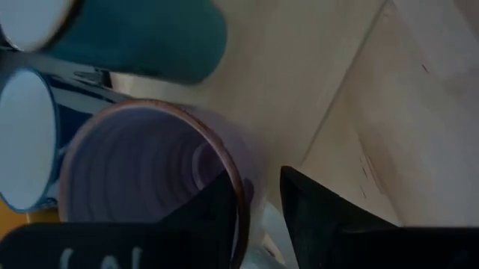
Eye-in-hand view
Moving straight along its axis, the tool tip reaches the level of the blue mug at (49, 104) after 3 centimeters.
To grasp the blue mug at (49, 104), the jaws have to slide left.
